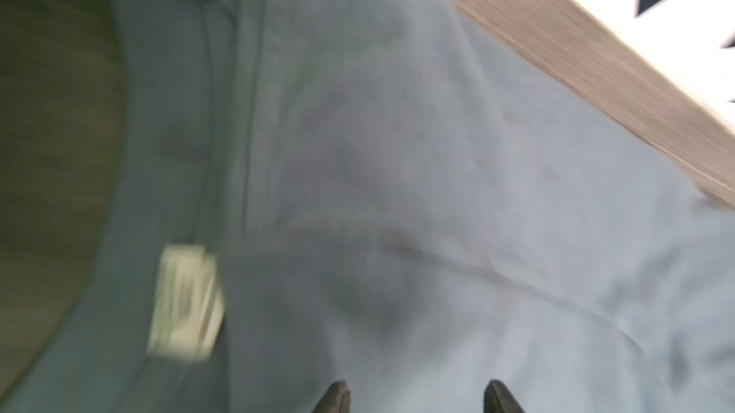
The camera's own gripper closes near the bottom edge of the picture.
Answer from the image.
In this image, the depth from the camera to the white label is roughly 9.4 centimeters.
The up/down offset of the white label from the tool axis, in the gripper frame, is 2.7 centimeters up.
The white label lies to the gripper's left.
